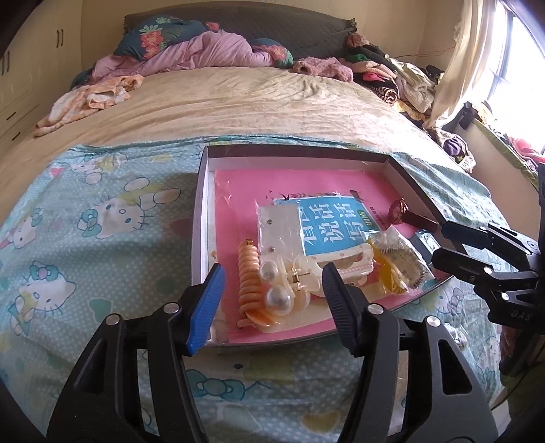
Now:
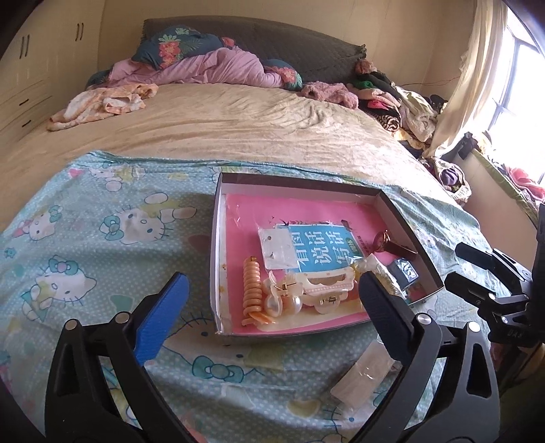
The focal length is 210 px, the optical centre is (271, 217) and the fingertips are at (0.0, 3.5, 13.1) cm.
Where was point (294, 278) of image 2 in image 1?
[302, 265]
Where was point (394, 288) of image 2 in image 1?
[420, 266]
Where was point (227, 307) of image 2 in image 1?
[220, 305]
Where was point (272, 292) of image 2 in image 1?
[277, 284]
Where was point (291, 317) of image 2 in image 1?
[300, 314]
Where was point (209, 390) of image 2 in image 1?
[202, 412]
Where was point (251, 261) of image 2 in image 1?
[247, 245]
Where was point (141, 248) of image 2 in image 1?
[116, 241]
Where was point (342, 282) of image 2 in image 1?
[359, 263]
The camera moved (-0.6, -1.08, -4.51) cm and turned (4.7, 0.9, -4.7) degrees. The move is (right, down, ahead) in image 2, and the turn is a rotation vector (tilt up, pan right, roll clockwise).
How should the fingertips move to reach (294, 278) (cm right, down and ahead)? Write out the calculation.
Match in image 1: (302, 265)
Lens distortion: small
Corrected for the turn = (302, 265) rotated by (-4.7, -0.9, 4.7) degrees = (294, 286)
Parallax in y = 286 - 278 = 8 px, too small to triangulate
Estimated depth ≈ 20.0 cm
Right of the camera ≈ 2.3 cm
Down from the camera ≈ 6.1 cm
Offset = (right, down, depth) - fingertips = (2.3, 6.1, 20.0) - (0.0, 3.5, 13.1) = (2.3, 2.6, 6.9) cm
Would the fingertips close on that exact spot? no
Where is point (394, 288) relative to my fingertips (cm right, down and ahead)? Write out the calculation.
Match in image 1: (420, 266)
Lens distortion: too large to triangulate
Estimated depth ≈ 20.3 cm
Right of the camera ≈ 14.1 cm
Down from the camera ≈ 8.2 cm
Offset = (right, down, depth) - fingertips = (14.1, 8.2, 20.3) - (0.0, 3.5, 13.1) = (14.1, 4.7, 7.2) cm
Would the fingertips close on that exact spot? no
